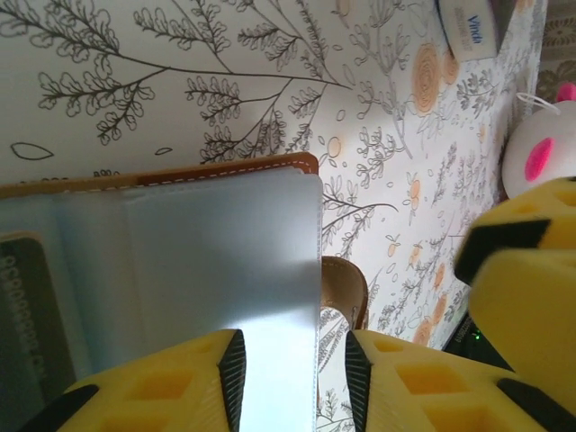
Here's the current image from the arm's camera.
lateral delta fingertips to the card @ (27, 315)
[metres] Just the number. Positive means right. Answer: -0.054
